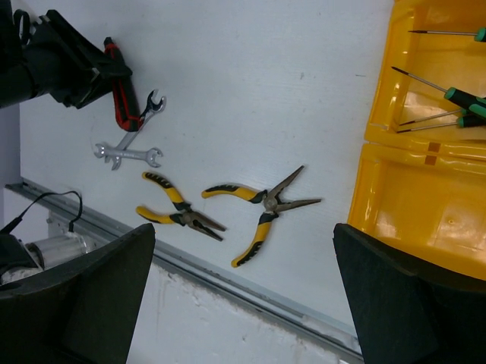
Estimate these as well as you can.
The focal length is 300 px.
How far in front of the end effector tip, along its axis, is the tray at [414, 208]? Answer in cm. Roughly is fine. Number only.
9
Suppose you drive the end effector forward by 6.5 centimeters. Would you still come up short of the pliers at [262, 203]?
Yep
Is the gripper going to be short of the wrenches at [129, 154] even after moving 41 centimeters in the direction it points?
Nope
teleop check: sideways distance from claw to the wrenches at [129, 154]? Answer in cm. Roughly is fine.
19 left
